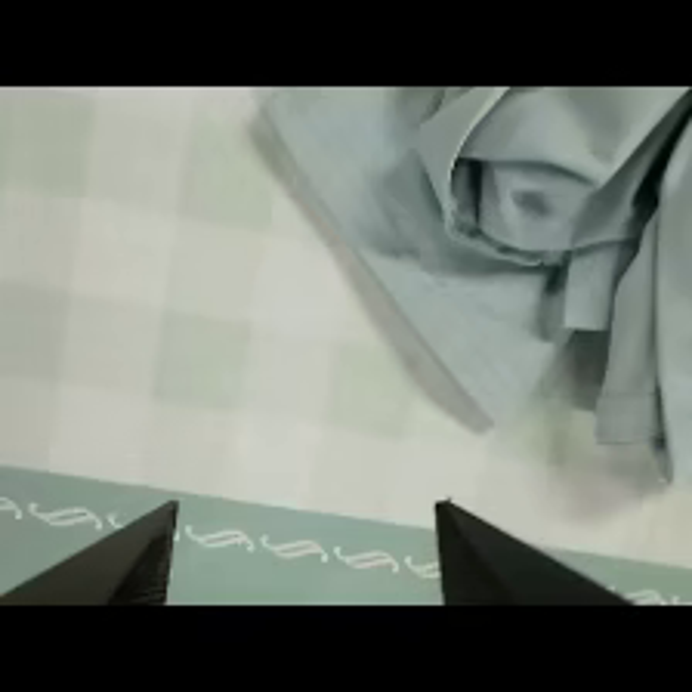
The camera depth at point <128, 455> is 13 inches.
Measured from the camera, point <131, 319> is 12 inches away.
The distance from the camera to point <208, 421> is 13 inches.
